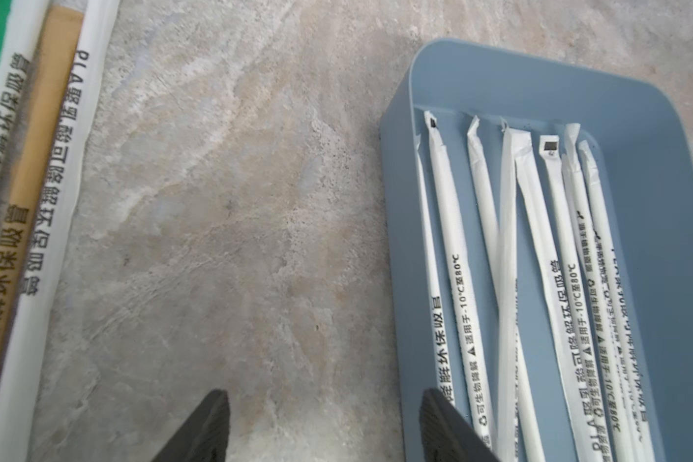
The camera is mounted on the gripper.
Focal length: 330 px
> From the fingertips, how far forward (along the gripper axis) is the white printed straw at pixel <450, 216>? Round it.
3 in
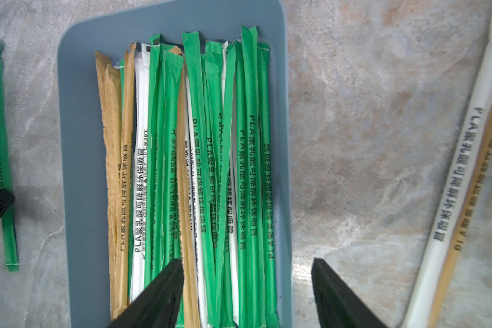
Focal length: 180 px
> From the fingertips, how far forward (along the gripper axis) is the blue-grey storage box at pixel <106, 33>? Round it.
5 in
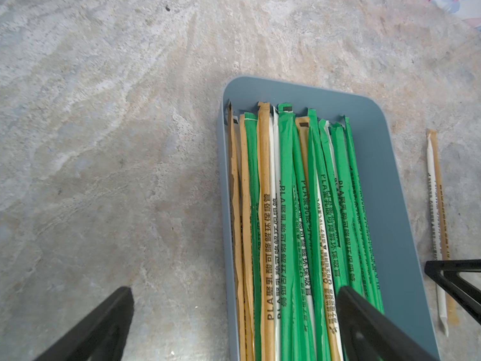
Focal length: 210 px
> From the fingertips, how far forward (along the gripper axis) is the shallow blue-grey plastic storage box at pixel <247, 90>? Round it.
5 in
